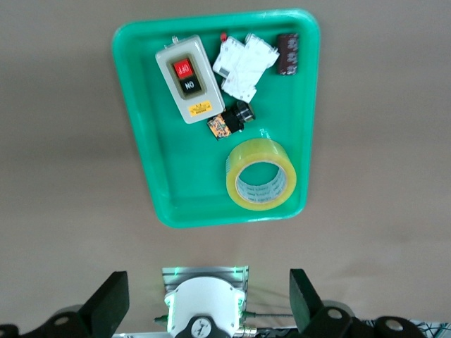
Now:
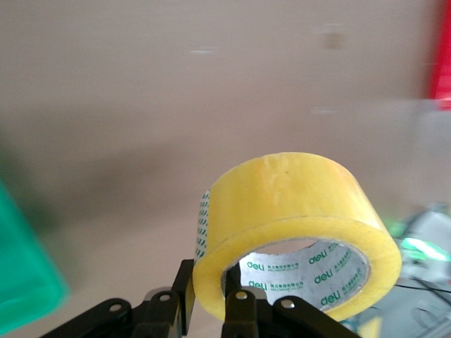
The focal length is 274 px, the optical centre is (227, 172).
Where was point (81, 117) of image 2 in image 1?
[385, 68]
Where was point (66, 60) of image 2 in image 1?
[404, 15]
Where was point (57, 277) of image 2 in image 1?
[304, 195]
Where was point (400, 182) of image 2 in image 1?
out of view
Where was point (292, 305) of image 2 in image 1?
on the gripper
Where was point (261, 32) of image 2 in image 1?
out of view
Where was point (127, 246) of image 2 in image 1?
[352, 189]
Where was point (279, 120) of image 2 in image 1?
out of view
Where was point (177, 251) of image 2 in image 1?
[384, 206]
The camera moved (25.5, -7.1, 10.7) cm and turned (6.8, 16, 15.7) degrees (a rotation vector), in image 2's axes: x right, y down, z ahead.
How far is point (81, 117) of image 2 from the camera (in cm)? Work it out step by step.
Match in image 1: (385, 68)
Lens distortion: small
Without the rotation = (385, 68) rotated by (-6.8, -16, -15.7) degrees = (268, 88)
Disparity in x = 268 - 81 = 187 px
Pixels from centre = 268 - 227 = 41 px
Depth = (focal length * move right - pixels from centre * move ahead) / disparity = (274 * 25.5 - 41 * 10.7) / 187 = (6987 - 438.7) / 187 = 6548.3 / 187 = 35.0 cm
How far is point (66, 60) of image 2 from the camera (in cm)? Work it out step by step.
Match in image 1: (404, 15)
Lens distortion: small
Without the rotation = (404, 15) rotated by (-6.8, -16, -15.7) degrees = (269, 43)
Disparity in x = 269 - 66 = 203 px
Pixels from centre = 269 - 227 = 42 px
Depth = (focal length * move right - pixels from centre * move ahead) / disparity = (274 * 25.5 - 42 * 10.7) / 203 = (6987 - 449.4) / 203 = 6537.6 / 203 = 32.2 cm
